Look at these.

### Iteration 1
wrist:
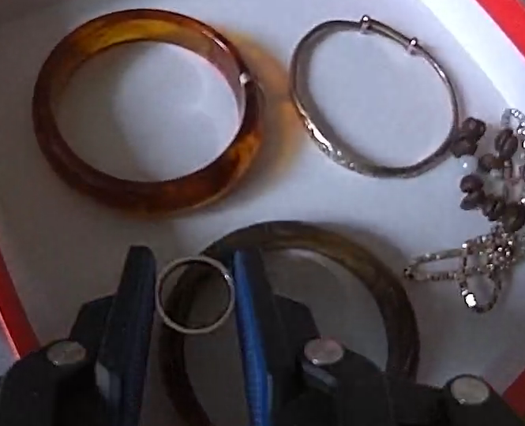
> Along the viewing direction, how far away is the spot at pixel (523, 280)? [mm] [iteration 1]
161 mm
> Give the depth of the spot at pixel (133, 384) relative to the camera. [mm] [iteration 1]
80 mm

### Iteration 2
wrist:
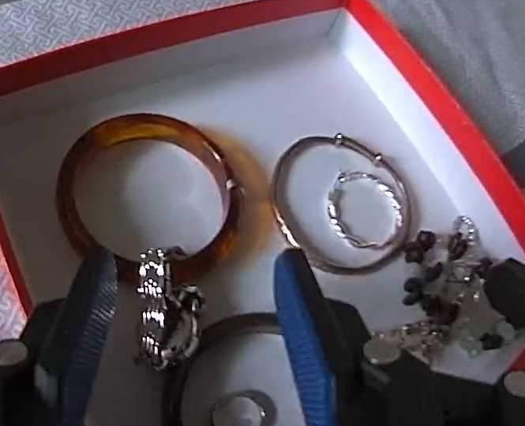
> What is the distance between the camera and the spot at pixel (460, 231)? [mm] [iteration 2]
229 mm

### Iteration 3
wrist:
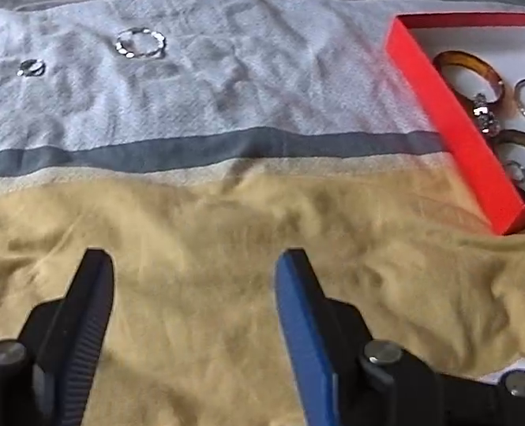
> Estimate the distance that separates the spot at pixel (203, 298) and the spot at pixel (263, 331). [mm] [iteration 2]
28 mm
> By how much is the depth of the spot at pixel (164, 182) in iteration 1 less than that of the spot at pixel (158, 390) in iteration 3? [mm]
86 mm

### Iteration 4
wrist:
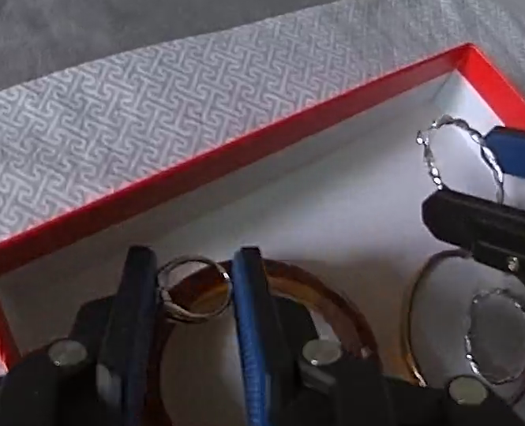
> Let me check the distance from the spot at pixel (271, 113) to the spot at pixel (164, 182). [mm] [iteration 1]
50 mm
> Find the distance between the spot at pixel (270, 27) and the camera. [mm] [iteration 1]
180 mm
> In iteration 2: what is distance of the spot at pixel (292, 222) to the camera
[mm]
211 mm
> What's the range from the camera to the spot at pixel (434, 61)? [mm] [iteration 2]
285 mm
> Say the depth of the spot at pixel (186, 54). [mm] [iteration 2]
217 mm
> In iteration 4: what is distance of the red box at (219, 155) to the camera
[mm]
137 mm
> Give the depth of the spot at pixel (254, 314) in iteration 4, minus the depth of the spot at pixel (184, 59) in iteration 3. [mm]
-273 mm
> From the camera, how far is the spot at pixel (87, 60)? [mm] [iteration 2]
185 mm
